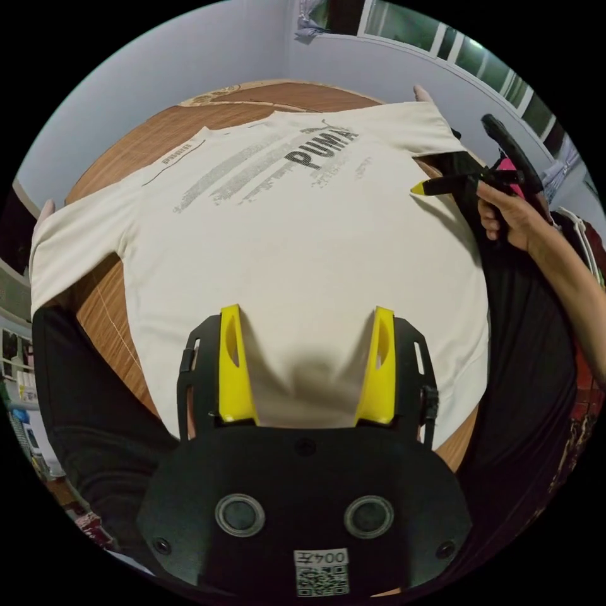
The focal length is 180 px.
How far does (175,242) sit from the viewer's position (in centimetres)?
20.4

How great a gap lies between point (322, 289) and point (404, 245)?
150mm

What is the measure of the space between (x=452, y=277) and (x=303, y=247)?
0.794 ft

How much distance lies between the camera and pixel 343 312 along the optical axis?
198mm

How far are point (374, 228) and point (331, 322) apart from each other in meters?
0.16

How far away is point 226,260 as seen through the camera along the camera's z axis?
7.99 inches

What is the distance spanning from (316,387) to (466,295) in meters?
0.28

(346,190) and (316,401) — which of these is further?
(346,190)

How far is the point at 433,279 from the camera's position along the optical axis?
0.22 meters

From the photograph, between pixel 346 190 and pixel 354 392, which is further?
pixel 346 190

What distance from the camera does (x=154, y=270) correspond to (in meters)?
0.19

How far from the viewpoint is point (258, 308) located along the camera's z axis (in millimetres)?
191

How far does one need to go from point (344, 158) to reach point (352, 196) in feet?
0.43

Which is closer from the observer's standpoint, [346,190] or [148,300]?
[148,300]

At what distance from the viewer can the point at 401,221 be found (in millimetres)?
244

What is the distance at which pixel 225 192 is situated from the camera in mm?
234

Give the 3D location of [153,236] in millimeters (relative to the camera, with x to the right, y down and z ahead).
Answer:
(-241, -116, 203)

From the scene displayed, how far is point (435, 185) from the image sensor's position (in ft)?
0.71

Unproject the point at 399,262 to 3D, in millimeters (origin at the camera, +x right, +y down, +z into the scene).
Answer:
(130, -65, 222)

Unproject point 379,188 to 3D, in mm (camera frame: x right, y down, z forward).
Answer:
(132, -219, 261)

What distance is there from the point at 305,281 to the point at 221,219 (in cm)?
15.5
